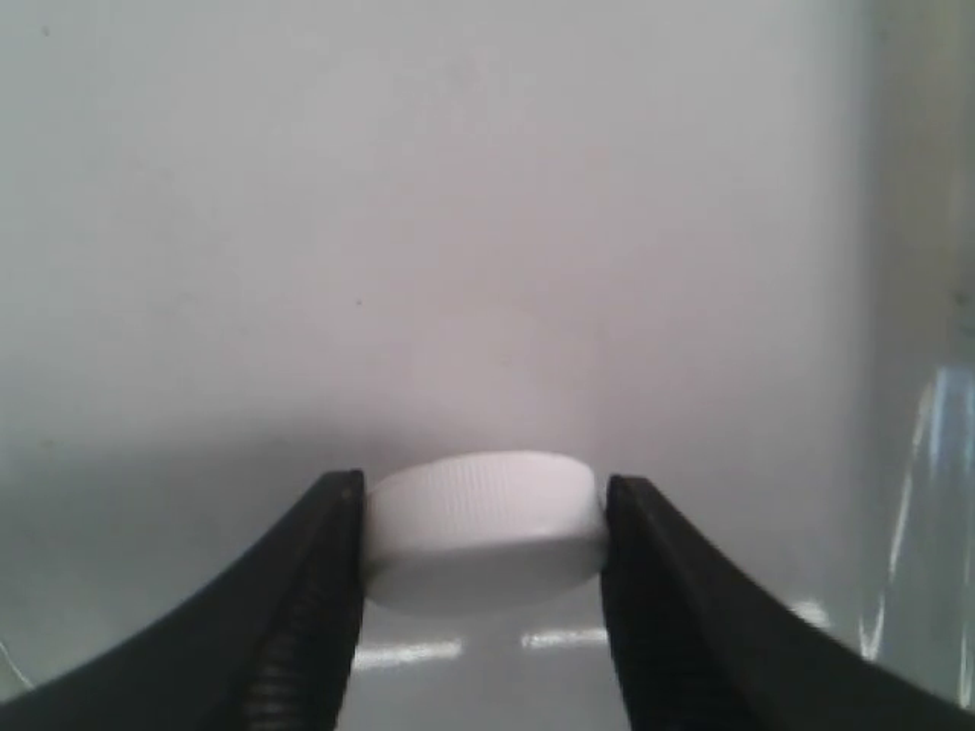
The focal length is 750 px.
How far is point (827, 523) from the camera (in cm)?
13.5
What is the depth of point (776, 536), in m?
0.138
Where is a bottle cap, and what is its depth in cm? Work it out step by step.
Position in the image: (485, 530)
Opposite edges: (470, 453), (493, 612)
Apparent size = √((493 - 470)² + (612 - 453)²) = 161 px
True size ≈ 2.1 cm
Depth = focal length · true size / apparent size = 750 · 2.1 / 161 = 9.8 cm
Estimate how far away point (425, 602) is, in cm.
8.0
